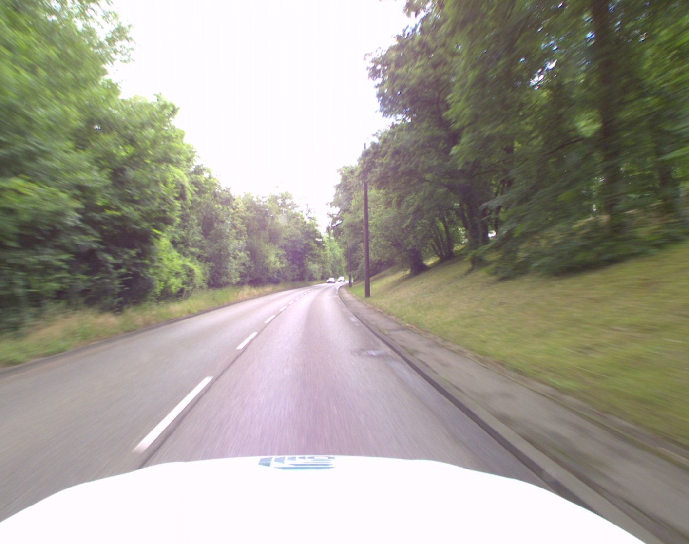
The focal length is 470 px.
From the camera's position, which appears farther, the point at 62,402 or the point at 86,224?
the point at 86,224

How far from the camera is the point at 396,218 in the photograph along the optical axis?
3156 centimetres

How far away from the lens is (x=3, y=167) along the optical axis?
335 inches

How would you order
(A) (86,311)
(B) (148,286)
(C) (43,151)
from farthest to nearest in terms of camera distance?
(B) (148,286) → (A) (86,311) → (C) (43,151)

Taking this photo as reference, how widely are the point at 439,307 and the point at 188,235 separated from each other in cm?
1750

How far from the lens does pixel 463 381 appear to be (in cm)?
653

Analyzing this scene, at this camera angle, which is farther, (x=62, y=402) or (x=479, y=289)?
(x=479, y=289)

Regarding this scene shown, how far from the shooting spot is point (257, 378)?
7.10m

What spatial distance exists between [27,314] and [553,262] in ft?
41.2

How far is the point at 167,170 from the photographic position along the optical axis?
14303mm

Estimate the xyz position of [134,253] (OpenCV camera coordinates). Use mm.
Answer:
(-7728, -673, 16430)

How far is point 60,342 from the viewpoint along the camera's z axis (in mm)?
9156

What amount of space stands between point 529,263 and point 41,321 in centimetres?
1276

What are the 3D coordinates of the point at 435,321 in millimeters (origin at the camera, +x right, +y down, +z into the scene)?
(2274, 1272, 12658)

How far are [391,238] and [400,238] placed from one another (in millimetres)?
1364

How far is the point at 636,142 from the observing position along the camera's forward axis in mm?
11573

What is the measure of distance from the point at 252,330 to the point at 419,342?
17.3ft

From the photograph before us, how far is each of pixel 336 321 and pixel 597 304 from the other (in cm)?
905

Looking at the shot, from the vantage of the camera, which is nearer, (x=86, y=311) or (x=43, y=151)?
(x=43, y=151)

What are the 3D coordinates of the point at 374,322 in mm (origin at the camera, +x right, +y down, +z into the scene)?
(848, 1575, 15176)

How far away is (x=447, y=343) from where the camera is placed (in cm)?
1010

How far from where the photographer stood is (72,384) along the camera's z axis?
21.1 feet

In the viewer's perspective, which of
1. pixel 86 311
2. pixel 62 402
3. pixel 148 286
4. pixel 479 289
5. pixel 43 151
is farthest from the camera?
pixel 148 286
